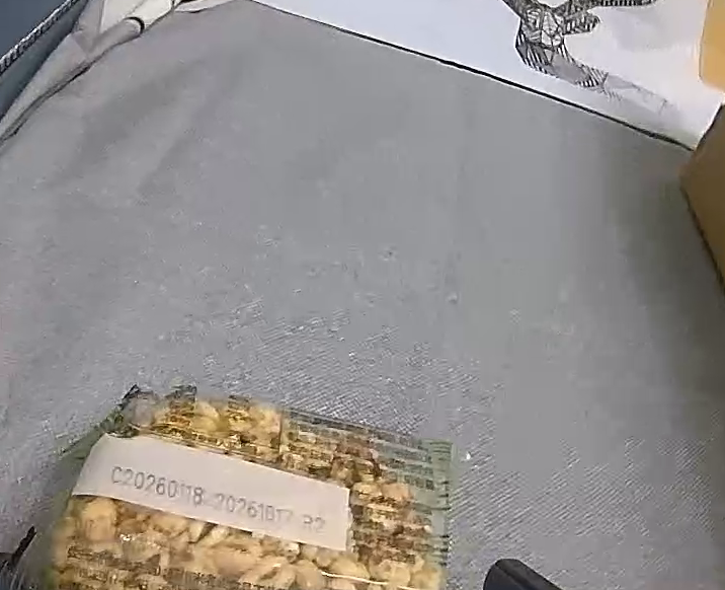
### Give me the range from the camera to point x=625, y=313. Measure in centimetres. No need to be exact. Just the number.
28

### What's the range from the camera to the grey cushion located at x=336, y=237, in centimetres? No need to be exact. Just the number.
26

### Work out how far point x=697, y=543 is from the camera's viewpoint. Measure in centimetres. No need to be exact. Just the number.
20

### What's the straight distance from the grey cushion located at x=336, y=237 over to point x=189, y=534, in centimetres? No need to be exact. Just the number.
16

### Is point x=53, y=214 at less than 13 cm from the camera? (Y/N)
N

